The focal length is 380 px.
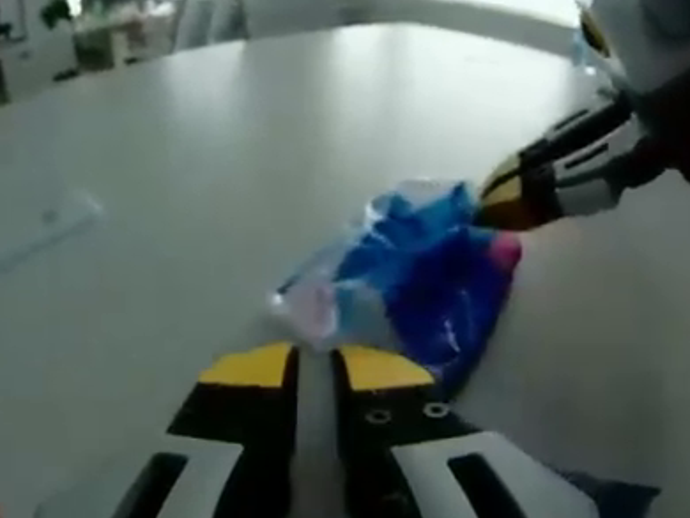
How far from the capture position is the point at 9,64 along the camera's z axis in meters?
1.499

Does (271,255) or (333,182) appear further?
(333,182)

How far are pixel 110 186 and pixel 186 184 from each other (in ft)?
0.239

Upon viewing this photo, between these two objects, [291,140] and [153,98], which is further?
[153,98]

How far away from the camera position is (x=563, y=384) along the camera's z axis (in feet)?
0.528

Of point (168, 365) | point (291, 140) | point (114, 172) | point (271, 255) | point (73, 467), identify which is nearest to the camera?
point (73, 467)

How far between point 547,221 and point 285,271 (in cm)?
15.1

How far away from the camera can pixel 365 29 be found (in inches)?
45.87

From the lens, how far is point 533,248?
0.244 meters

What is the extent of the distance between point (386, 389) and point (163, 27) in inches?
119.94

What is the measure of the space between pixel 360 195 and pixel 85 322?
0.211 m

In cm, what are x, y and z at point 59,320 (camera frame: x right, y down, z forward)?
(-15.7, 4.3, 16.5)

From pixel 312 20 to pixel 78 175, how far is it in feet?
3.932

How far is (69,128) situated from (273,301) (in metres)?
0.414

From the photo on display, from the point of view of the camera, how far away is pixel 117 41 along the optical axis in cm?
246.0

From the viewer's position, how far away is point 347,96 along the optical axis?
1.588 ft

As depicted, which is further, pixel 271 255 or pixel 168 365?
pixel 271 255

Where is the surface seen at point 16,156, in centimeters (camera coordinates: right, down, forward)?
(-39.2, -10.2, 31.0)

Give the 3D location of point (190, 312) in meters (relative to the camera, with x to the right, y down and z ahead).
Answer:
(-0.081, 0.031, 0.187)

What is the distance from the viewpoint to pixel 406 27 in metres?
1.300

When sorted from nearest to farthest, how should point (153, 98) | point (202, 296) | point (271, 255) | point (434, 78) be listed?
point (202, 296) → point (271, 255) → point (153, 98) → point (434, 78)

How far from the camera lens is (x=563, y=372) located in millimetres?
167

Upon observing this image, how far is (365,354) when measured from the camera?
11.2 centimetres
